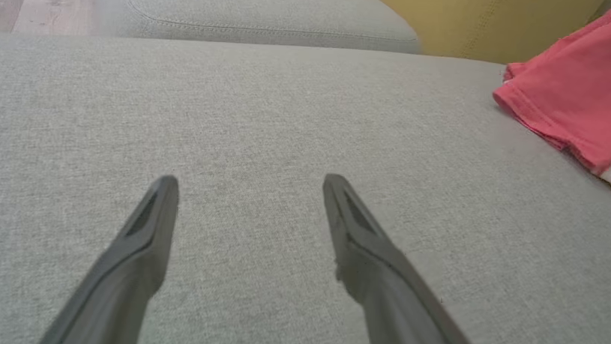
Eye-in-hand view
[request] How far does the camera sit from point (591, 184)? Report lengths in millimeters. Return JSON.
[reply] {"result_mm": 322}
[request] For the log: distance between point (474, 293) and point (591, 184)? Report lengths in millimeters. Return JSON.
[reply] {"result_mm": 199}
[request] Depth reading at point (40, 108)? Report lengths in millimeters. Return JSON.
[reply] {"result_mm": 196}
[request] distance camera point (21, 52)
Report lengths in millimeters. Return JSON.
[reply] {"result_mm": 243}
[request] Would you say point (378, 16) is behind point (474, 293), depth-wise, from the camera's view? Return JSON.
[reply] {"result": true}
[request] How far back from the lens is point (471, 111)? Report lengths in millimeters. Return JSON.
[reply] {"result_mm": 360}
